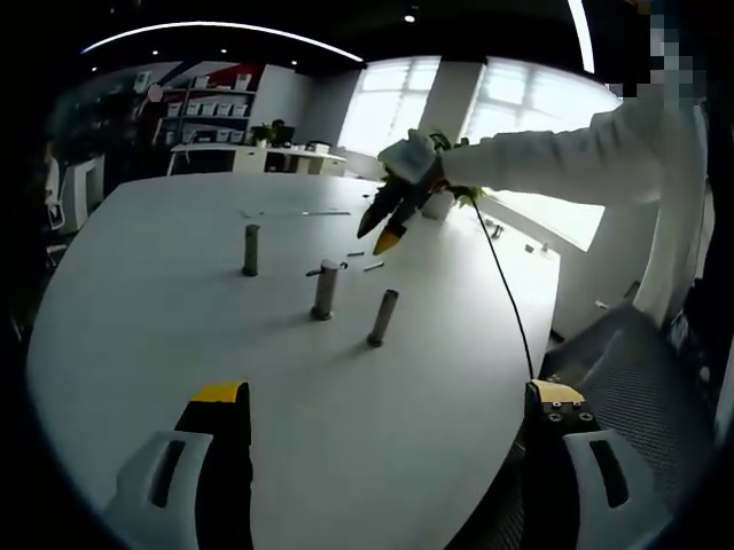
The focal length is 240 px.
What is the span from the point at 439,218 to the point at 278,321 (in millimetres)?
829

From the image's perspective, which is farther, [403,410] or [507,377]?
[507,377]

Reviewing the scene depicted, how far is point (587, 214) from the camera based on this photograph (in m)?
1.656

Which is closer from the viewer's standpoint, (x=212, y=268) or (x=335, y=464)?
(x=335, y=464)

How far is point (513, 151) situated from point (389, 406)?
34.1cm

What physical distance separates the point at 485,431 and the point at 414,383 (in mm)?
88

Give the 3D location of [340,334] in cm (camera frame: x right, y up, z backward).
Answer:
(-4.5, -5.8, -25.3)

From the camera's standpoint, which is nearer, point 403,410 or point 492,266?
point 403,410

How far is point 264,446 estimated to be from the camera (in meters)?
0.126

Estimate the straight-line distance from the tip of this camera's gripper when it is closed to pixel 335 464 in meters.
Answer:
0.082

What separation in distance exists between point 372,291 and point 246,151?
282.3 centimetres

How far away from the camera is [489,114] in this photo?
2.110 meters

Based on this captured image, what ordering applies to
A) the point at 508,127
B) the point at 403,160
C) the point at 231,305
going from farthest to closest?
the point at 508,127 > the point at 403,160 > the point at 231,305

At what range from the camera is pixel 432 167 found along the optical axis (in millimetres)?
330

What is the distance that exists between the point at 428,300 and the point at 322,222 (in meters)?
0.311

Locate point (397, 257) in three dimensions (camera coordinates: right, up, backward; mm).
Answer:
(29, 44, -477)

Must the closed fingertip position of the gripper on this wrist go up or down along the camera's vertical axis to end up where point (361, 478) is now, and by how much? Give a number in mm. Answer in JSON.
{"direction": "down", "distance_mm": 80}

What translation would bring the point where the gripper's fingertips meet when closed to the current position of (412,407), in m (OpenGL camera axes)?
(0.023, -0.055, -0.079)

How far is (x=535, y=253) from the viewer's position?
110.6cm

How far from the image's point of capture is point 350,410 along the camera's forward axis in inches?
6.95

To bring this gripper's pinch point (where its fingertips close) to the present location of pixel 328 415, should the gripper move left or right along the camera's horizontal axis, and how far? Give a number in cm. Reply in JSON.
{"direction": "left", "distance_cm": 4.6}

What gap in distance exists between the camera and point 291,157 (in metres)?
3.371

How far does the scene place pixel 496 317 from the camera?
0.380 m

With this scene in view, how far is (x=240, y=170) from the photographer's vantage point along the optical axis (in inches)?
88.67

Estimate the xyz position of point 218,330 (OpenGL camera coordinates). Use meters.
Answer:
(-0.162, -0.050, -0.197)

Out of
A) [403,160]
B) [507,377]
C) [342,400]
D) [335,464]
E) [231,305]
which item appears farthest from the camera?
[403,160]

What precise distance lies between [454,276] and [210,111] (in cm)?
539.1
